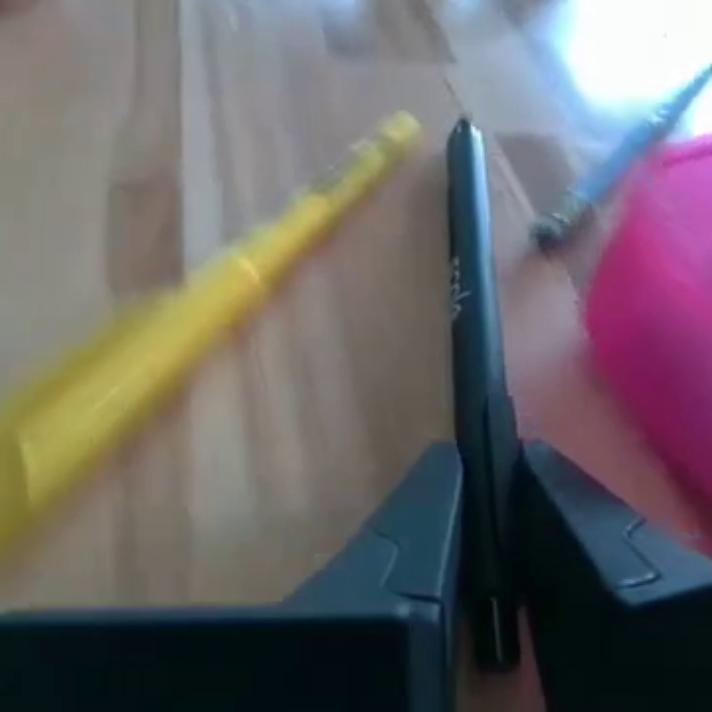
> Suppose a robot labels objects in order along a horizontal pass, and the fat yellow marker seen at (173, 339) gets an earlier label than the thin blue pen seen at (623, 151). Did it start at the right or left?
Left.
> If the thin blue pen seen at (623, 151) were shoved to the left across the picture, would it head toward the edge or the middle?
The middle.
> Starting at the fat yellow marker seen at (173, 339) and applying the offset to the thin black pen seen at (465, 297) twice, on which side of the thin black pen seen at (465, 297) do you land, left or right?
Right.
> If the thin blue pen seen at (623, 151) were picked up and set down right beside the thin black pen seen at (465, 297), would it have moved mostly toward the camera or away from the camera?
Toward the camera.
